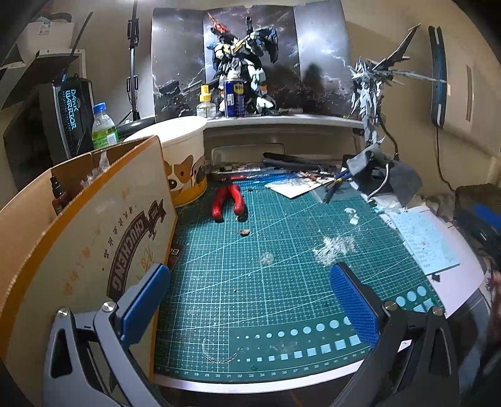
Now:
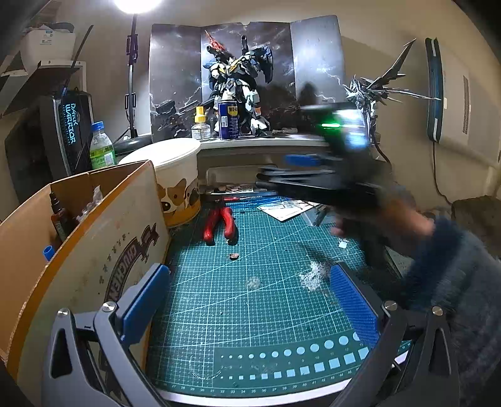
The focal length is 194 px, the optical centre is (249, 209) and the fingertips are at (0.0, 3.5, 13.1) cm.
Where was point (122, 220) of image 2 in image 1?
[129, 191]
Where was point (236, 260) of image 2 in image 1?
[247, 236]
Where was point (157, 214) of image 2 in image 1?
[164, 191]
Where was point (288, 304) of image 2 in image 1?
[304, 279]
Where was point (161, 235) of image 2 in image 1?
[168, 213]
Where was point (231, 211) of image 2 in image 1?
[239, 189]
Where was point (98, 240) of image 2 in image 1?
[103, 210]
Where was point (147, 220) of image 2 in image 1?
[154, 196]
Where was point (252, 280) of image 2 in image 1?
[265, 255]
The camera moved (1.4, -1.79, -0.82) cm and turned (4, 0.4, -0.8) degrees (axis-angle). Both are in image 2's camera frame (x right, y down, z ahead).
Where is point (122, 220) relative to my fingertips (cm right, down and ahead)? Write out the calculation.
Same point in image 1: (129, 191)
Lens distortion: too large to triangulate
Estimated depth ≈ 16.4 cm
Right of the camera ≈ -12.8 cm
Down from the camera ≈ 1.1 cm
Offset = (right, down, depth) − fingertips = (-12.8, 1.1, 16.4) − (0.0, 3.5, 13.1) = (-12.8, -2.4, 3.3) cm
Would the fingertips close on that exact spot? no
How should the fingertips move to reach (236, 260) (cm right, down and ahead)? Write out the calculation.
Same point in image 1: (247, 236)
Lens distortion: too large to triangulate
Estimated depth ≈ 28.5 cm
Right of the camera = (x − centre x) × depth ÷ focal length = (236 − 249) × 28.5 ÷ 194 = -1.9 cm
Down from the camera = (y − centre y) × depth ÷ focal length = (260 − 209) × 28.5 ÷ 194 = 7.5 cm
Offset = (right, down, depth) − fingertips = (-1.9, 7.5, 28.5) − (0.0, 3.5, 13.1) = (-1.9, 4.0, 15.4) cm
Would the fingertips close on that exact spot? no
